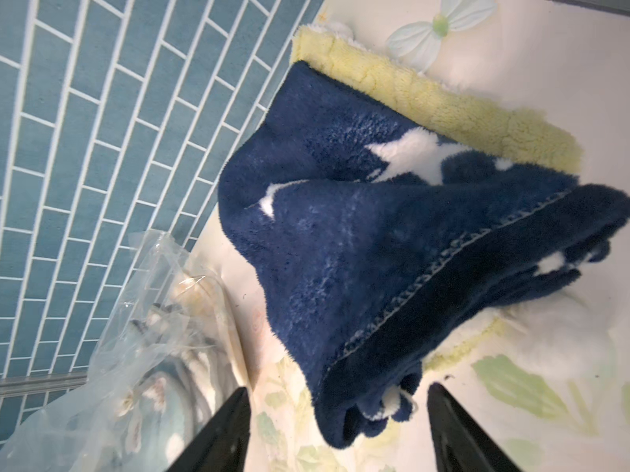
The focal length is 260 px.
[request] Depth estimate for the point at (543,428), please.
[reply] Estimated at 0.150 m.
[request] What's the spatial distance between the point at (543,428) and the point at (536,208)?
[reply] 0.135 m or so.
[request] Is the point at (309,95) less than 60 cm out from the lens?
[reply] Yes.
